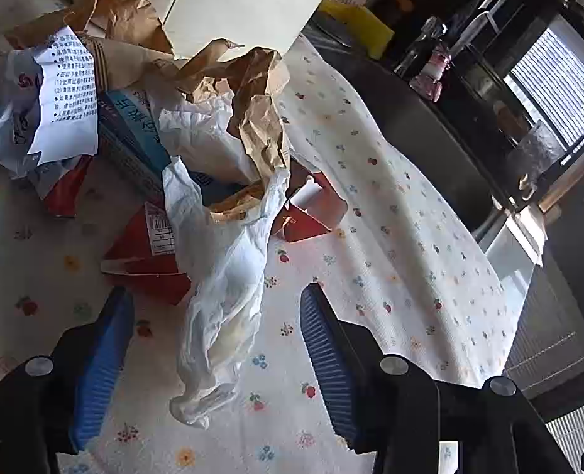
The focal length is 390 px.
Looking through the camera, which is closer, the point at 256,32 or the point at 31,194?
the point at 31,194

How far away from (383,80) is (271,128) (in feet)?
1.750

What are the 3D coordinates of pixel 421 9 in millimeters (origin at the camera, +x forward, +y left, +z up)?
(629, -274, 425)

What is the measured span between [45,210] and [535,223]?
79.6cm

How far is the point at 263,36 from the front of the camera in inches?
10.74

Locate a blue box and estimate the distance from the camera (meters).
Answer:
(131,145), 0.157 meters

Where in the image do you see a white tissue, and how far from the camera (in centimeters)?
(225, 296), 11.1 centimeters

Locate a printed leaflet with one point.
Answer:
(68, 89)

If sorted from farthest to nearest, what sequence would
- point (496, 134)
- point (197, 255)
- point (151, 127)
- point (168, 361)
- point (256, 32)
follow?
point (496, 134)
point (256, 32)
point (151, 127)
point (168, 361)
point (197, 255)

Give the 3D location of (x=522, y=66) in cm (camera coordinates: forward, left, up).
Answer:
(73.5, -56.9, 37.0)

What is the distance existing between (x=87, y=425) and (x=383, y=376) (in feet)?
0.208

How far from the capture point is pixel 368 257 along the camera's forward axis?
0.832ft

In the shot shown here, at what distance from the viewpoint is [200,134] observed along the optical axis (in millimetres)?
161

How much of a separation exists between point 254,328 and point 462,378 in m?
0.186

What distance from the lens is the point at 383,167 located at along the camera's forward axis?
305 mm

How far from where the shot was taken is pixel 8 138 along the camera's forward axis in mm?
100

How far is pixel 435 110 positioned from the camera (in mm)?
630

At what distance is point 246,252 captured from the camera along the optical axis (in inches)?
4.69

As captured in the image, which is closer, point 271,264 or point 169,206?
point 169,206

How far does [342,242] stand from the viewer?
24.2 cm
